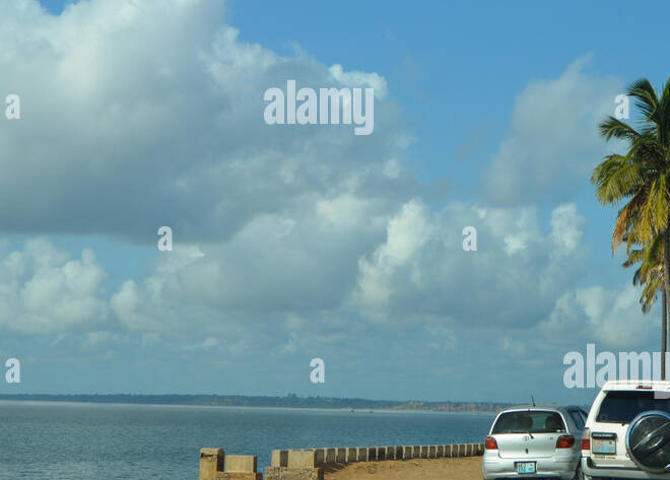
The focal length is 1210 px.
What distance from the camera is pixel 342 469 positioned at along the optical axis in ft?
120

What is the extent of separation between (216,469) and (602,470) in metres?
14.5

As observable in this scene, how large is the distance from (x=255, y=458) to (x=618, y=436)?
1551cm

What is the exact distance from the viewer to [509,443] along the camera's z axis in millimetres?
24456

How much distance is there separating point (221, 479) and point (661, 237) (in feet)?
74.4

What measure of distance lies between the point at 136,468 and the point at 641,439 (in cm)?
4780

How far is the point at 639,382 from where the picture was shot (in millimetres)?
18494

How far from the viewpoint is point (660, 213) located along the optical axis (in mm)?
43168

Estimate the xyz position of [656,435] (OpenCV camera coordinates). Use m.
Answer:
(4.52, 2.74, 17.28)

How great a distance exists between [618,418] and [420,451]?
29.0 meters

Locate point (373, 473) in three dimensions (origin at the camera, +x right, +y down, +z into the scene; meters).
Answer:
(1.10, 6.76, 35.71)

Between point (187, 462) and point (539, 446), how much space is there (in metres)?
52.3

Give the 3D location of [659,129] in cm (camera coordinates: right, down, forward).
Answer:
(1184, -405, 4408)

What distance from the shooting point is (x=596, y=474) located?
17930 mm

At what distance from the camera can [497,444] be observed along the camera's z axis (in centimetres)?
2460

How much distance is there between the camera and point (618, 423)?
1791cm

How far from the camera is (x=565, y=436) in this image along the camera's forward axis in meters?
24.3

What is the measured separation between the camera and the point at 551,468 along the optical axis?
79.5 ft
